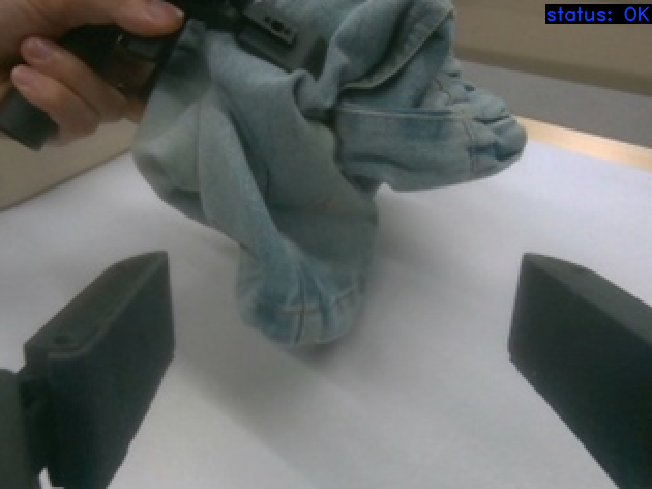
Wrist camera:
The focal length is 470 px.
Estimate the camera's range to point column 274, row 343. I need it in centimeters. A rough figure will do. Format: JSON {"answer_cm": 28}
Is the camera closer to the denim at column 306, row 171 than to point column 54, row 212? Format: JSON {"answer": true}
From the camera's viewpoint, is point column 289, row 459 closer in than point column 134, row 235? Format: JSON {"answer": true}
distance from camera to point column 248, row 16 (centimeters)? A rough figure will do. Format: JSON {"answer_cm": 20}
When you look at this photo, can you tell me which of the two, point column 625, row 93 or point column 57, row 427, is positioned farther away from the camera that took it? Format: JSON {"answer": "point column 625, row 93"}
